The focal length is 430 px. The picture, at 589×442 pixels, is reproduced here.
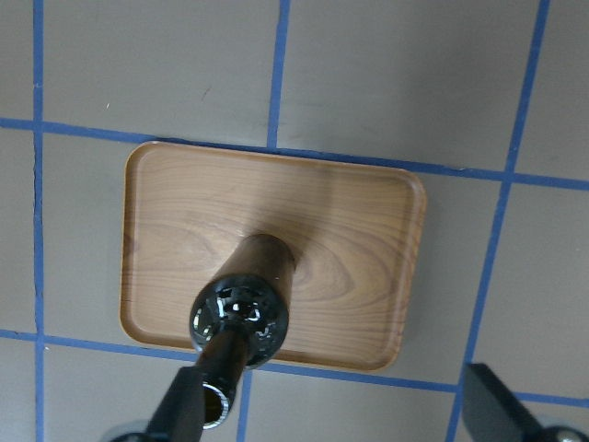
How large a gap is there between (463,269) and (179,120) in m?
0.335

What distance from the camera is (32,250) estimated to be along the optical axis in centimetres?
47.2

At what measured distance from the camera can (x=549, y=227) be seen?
449 millimetres

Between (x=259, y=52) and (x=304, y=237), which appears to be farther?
(x=304, y=237)

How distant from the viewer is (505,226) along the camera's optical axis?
0.450m

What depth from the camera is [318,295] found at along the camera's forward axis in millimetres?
469

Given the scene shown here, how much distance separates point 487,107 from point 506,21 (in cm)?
8.0

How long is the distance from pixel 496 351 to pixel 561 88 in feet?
0.930

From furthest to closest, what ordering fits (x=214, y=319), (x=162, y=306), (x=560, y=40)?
1. (x=162, y=306)
2. (x=560, y=40)
3. (x=214, y=319)

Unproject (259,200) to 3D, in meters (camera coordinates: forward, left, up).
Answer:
(0.450, 0.045, 0.021)

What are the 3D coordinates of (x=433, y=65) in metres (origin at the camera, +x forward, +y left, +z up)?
(0.418, -0.127, 0.150)

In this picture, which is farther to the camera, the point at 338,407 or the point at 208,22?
the point at 338,407

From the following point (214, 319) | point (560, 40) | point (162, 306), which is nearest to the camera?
point (214, 319)

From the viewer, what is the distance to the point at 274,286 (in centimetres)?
31.6

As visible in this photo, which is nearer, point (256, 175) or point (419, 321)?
point (256, 175)

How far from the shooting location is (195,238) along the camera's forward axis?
1.510ft

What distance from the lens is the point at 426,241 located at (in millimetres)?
456

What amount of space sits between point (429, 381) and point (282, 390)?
6.64 inches

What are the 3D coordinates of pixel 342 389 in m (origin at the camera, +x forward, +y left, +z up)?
(0.495, -0.047, -0.195)

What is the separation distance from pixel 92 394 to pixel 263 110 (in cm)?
38.7

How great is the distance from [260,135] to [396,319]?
0.801 ft

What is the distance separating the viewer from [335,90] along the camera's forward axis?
427 mm

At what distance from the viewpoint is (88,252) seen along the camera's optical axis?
18.54 inches
